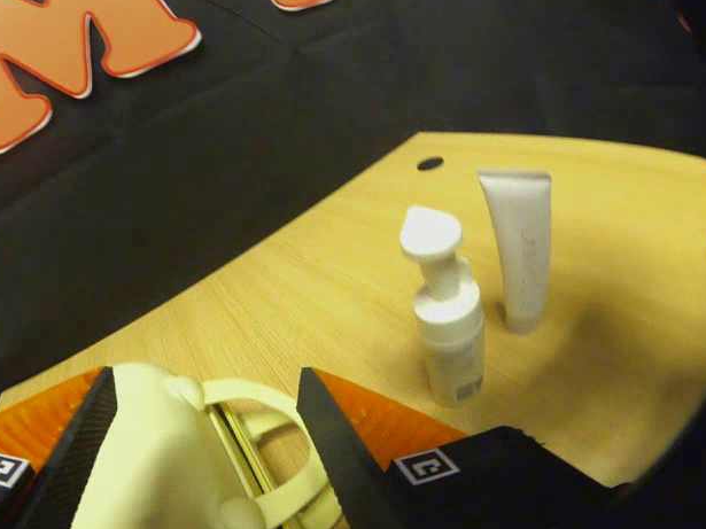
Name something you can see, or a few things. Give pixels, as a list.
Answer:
- suitcase [160,506]
- white tube [520,248]
- white pump bottle [449,323]

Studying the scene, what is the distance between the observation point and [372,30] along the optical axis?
56.7 cm

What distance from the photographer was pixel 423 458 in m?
0.084

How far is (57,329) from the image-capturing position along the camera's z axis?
44.5 centimetres

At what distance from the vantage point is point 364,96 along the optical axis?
63.2 cm

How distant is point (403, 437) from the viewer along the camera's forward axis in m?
0.100

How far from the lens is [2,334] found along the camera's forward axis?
15.12 inches

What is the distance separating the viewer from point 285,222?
0.639 metres

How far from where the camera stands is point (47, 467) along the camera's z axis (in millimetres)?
53
